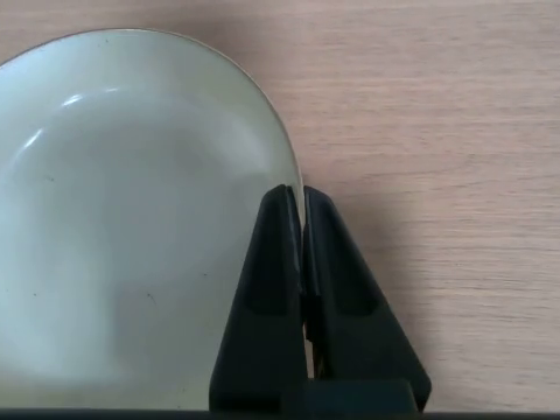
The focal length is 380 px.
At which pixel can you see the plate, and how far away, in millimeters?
[96,222], 147 millimeters

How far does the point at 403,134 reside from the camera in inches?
5.99

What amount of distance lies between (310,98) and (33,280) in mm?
132

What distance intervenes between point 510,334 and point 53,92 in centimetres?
19.0

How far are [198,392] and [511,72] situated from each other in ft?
0.560

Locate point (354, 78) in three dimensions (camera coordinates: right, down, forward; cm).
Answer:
(3.1, -5.6, 16.4)

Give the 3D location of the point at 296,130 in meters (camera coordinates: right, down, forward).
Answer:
(0.007, -0.033, 0.158)

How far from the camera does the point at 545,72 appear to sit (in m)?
0.156

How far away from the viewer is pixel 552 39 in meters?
0.161

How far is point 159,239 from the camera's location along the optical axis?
142mm

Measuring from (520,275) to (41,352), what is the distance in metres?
0.169

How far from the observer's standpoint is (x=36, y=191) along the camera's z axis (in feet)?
0.499

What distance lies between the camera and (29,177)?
153mm

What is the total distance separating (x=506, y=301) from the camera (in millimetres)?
127

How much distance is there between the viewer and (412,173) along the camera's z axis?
0.146 m
